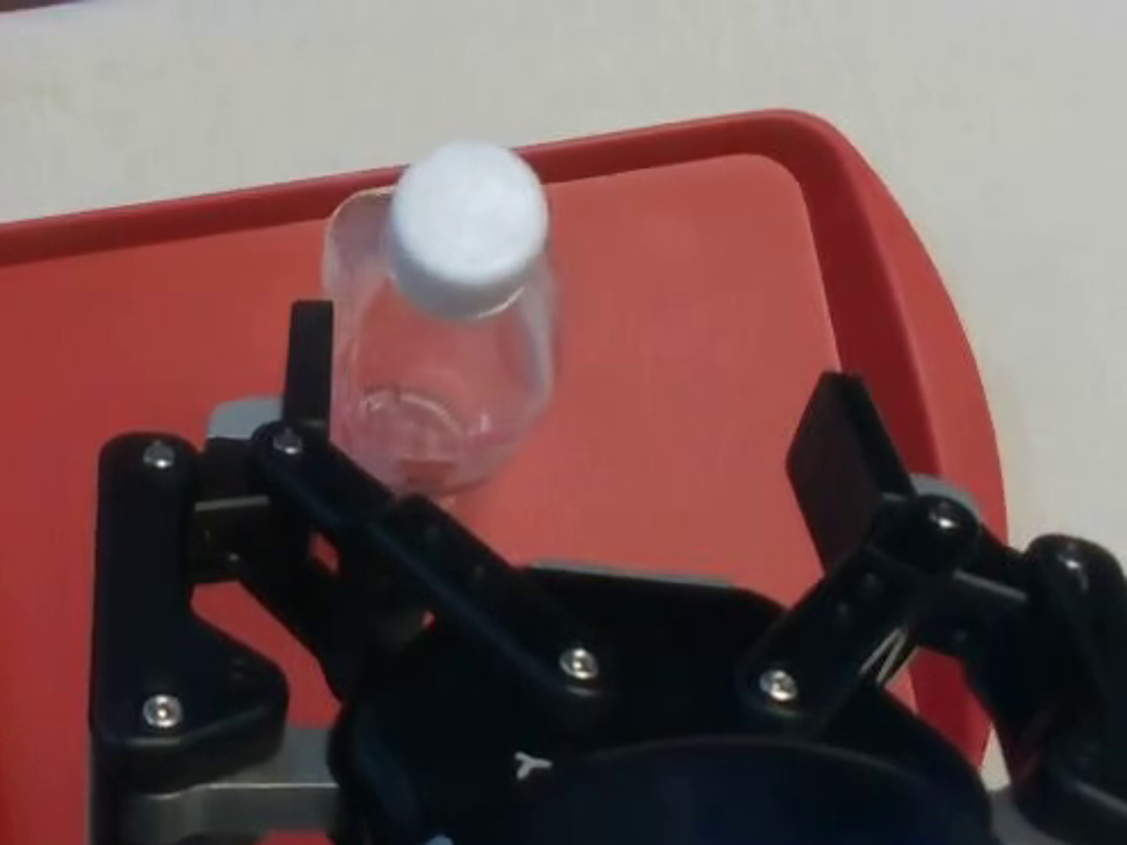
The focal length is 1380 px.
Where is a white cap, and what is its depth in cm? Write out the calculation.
Position in the image: (467, 217)
Opposite edges: (467, 142), (467, 317)
Apparent size = 317 - 142 = 175 px
Actual size ≈ 3.5 cm
Depth = focal length * actual size / apparent size = 1380 * 3.5 / 175 = 27.6 cm
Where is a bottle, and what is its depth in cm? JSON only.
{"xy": [436, 272], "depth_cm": 27.7}
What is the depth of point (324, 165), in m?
0.517
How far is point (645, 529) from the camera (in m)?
0.503
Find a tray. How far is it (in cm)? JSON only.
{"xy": [734, 256], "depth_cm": 51.8}
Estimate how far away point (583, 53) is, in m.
0.527
